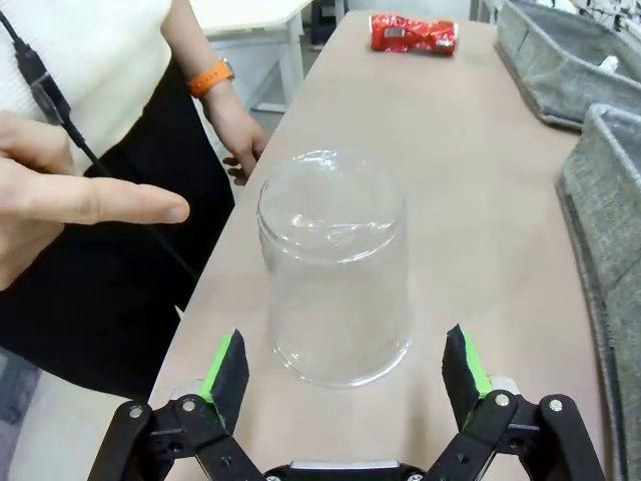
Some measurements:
Question: How far into the scene is point (614, 380), counting from the camera? Reply in plain English.
Answer: Depth: 161 mm.

Question: Depth-wise, which is further back, point (453, 108) or point (341, 388)? Reply in plain English.
Answer: Farther: point (453, 108)

Question: Find the depth of point (482, 126). Reply in plain English.
Answer: I'd estimate 338 mm.

Question: Based on this photo, what's the distance between point (148, 229) and point (143, 22)? Reply in plain English.
Answer: Close to 181 mm.

Question: Find the distance between point (143, 22) and the camera. Reply in plain English.
Answer: Approximately 232 mm.

